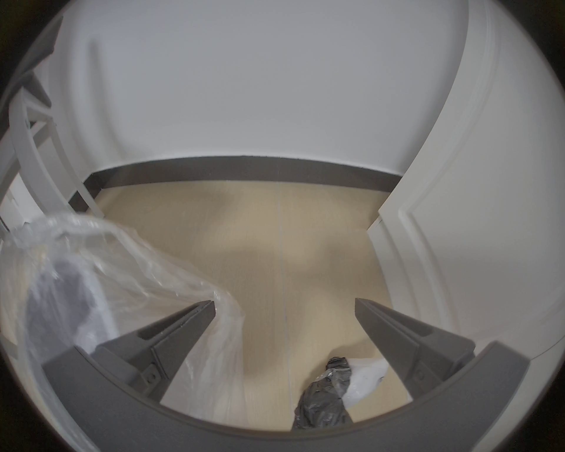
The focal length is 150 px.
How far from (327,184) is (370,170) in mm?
166

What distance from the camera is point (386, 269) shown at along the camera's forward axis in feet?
1.08

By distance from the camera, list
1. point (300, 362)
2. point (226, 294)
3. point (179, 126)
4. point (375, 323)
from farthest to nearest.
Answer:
point (179, 126) > point (226, 294) > point (300, 362) > point (375, 323)

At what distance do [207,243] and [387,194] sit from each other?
68.7 cm

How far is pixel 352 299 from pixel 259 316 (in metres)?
0.20

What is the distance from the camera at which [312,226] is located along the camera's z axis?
0.41 m

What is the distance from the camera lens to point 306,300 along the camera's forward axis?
0.29m

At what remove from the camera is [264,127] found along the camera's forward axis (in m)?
0.36

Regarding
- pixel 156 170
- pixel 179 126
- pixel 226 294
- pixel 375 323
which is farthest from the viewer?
pixel 156 170

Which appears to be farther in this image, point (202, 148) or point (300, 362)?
point (202, 148)

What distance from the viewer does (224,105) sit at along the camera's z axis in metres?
0.30

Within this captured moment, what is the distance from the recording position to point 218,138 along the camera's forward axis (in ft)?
1.23

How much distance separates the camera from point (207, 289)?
10.63 inches

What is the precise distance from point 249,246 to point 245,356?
0.23 meters

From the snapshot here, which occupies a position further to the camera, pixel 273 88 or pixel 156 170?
pixel 156 170

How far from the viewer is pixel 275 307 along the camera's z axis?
0.28m

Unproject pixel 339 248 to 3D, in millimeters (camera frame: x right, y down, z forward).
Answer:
(146, 55, 378)

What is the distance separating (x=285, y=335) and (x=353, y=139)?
0.53 meters

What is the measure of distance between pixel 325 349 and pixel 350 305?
0.347 feet

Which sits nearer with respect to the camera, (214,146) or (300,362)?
(300,362)

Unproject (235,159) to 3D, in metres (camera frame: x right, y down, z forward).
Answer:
(-0.145, -0.209, 0.431)

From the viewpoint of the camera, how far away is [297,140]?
40.0 cm

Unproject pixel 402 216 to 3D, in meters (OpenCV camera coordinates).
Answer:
(0.257, -0.024, 0.274)
